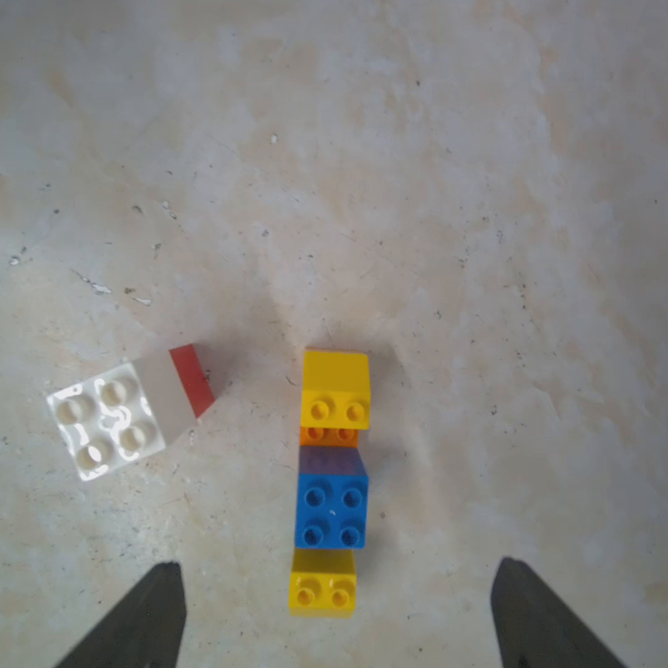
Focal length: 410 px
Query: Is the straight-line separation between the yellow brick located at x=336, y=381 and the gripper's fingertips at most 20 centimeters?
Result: yes
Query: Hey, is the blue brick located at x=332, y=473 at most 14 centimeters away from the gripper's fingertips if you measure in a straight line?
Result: yes
